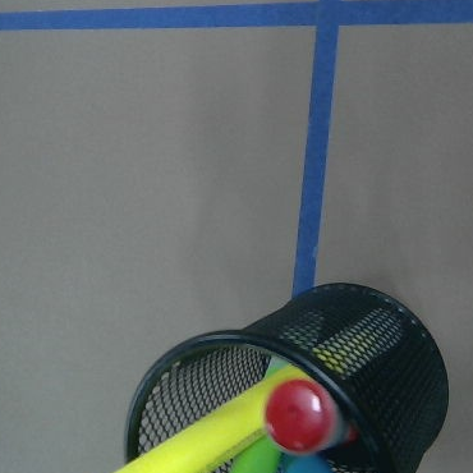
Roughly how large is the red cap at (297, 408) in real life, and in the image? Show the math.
Real size: about 2.3 cm
Edges: (286, 381), (316, 451)
Size in the image = sqrt((316 - 286)^2 + (451 - 381)^2) = 76 px
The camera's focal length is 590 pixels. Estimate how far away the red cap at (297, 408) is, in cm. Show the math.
Distance from the camera = focal length * real size / size in the image = 590 * 2.3 / 76 = 17.9 cm
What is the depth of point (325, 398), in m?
0.180
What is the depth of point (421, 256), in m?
0.239
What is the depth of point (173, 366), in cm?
19.6
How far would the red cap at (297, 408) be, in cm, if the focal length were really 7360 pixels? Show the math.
Distance from the camera = focal length * real size / size in the image = 7360 * 2.3 / 76 = 222.7 cm
